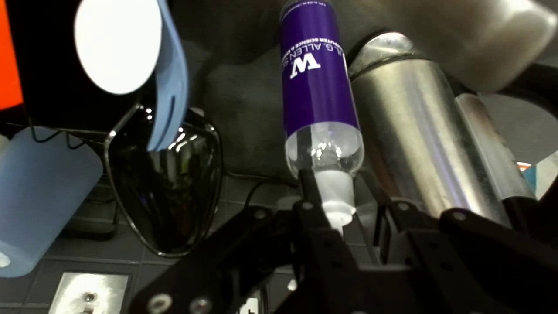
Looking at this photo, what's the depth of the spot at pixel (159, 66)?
Maybe 14.0 centimeters.
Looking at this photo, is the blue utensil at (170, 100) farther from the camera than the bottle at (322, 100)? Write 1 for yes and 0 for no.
0
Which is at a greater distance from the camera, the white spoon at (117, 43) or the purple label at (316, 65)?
The purple label, by depth.
